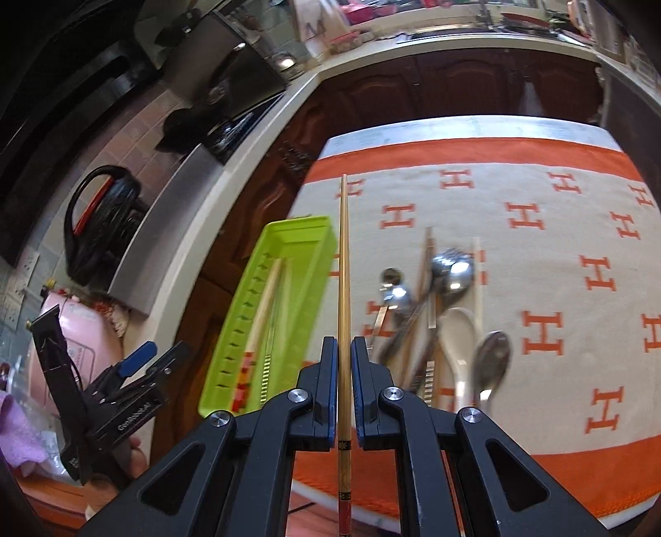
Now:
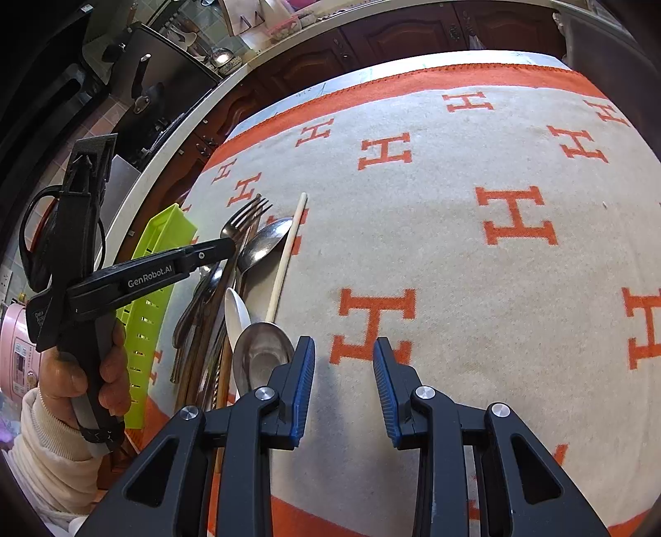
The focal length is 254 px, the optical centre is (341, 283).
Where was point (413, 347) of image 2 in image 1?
[563, 342]
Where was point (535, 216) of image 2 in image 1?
[606, 275]
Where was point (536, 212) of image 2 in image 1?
[607, 272]
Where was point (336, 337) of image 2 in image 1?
[525, 339]
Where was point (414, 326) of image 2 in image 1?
[562, 331]
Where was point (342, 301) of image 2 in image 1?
[524, 318]
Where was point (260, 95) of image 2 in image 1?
[327, 108]
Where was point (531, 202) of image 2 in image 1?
[605, 267]
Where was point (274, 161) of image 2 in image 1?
[423, 197]
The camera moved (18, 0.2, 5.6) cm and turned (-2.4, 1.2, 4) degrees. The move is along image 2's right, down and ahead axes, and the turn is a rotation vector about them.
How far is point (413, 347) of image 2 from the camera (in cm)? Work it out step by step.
Same point in image 1: (563, 342)
Lens distortion: too large to triangulate
Depth by eye ~ 12.3 cm
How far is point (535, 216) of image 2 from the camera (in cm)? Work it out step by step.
Same point in image 1: (606, 275)
Lens distortion: too large to triangulate
Depth by eye ~ 11.6 cm
